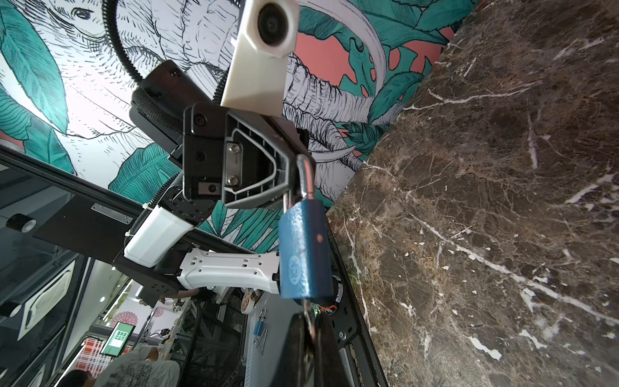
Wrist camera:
Q: Please report the distance between the lens and the point at 486,254.
A: 273 millimetres
Q: What's the distance to the blue padlock near 302,248 from the camera position?
A: 85 millimetres
Q: Work out how far the key near 309,313 is from the camera's viewpoint.
A: 85 millimetres
Q: the depth at the point at 123,156?
A: 598 millimetres
Q: Tell me the distance from the viewpoint to the point at 163,232.
A: 319 millimetres
Q: Camera distance of the point at 383,191?
A: 496 millimetres
Q: the camera and the point at 289,369 more than 100 millimetres apart?
A: no
Q: Which one is closer up, the point at 387,278 or the point at 308,322?
A: the point at 308,322
